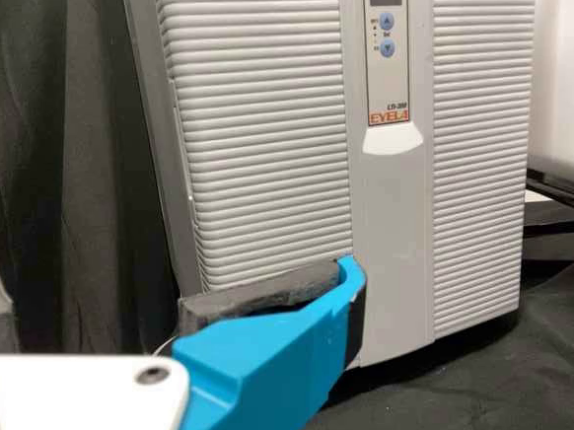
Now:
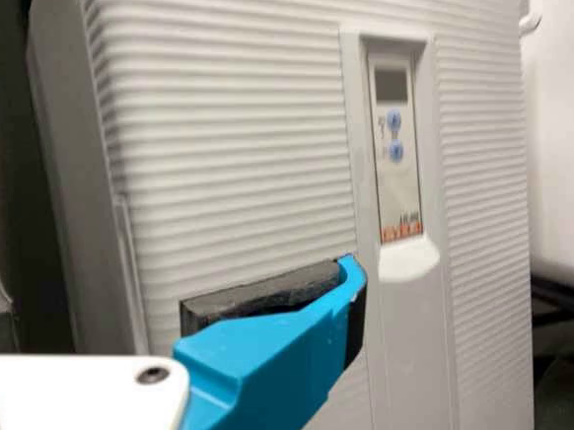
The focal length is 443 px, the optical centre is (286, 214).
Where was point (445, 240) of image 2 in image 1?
[431, 124]
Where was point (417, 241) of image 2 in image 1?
[403, 125]
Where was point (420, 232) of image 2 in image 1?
[407, 118]
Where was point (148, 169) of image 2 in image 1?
[180, 59]
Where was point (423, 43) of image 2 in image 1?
out of view
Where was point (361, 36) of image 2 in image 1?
out of view
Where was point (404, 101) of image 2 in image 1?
[399, 3]
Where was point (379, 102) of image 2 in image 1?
[373, 5]
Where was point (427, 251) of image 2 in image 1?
[412, 135]
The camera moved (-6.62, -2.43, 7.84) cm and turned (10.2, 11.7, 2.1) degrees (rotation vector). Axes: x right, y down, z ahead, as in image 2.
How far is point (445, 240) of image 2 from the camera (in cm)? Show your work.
Same point in image 1: (431, 124)
Lens distortion: small
With the camera's turn undone = (431, 124) rotated by (-10.2, -11.7, -2.1) degrees = (332, 203)
Parallax in x = 332 - 445 = -113 px
Pixels from centre = 332 - 286 = 46 px
Depth = (focal length * move right - pixels from centre * move ahead) / parallax = (443 * (-6.62) - 46 * 7.84) / (-113) = (-2932.66 - 360.64) / (-113) = -3293.3 / (-113) = 29.1 cm
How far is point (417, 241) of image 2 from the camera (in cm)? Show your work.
Same point in image 1: (403, 125)
Lens distortion: small
With the camera's turn undone = (403, 125) rotated by (-10.2, -11.7, -2.1) degrees = (307, 204)
Parallax in x = 307 - 417 = -110 px
Pixels from centre = 307 - 286 = 21 px
Depth = (focal length * move right - pixels from centre * move ahead) / parallax = (443 * (-6.62) - 21 * 7.84) / (-110) = (-2932.66 - 164.64) / (-110) = -3097.3 / (-110) = 28.2 cm
